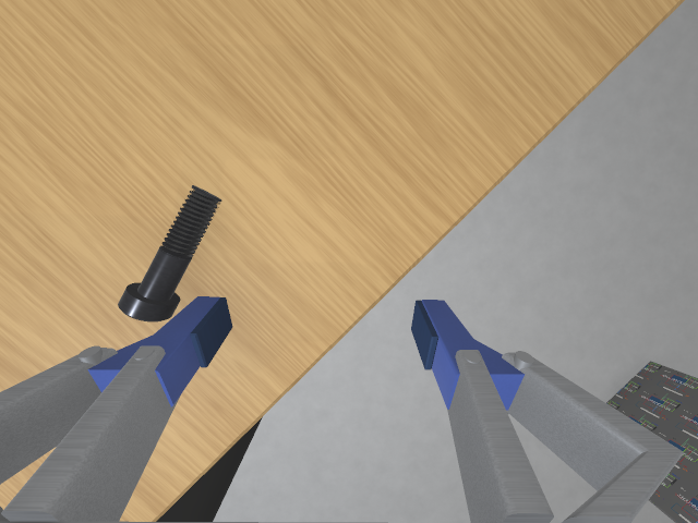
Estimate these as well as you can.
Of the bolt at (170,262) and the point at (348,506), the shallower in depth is the bolt at (170,262).
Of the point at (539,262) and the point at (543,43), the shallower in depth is the point at (543,43).
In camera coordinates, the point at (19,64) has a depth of 10.3 cm.
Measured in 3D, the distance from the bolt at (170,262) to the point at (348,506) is 125.3 cm.
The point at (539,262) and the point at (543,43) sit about 100.6 cm from each other.
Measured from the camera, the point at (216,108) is 10.6 cm away.
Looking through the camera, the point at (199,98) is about 10.6 cm away.
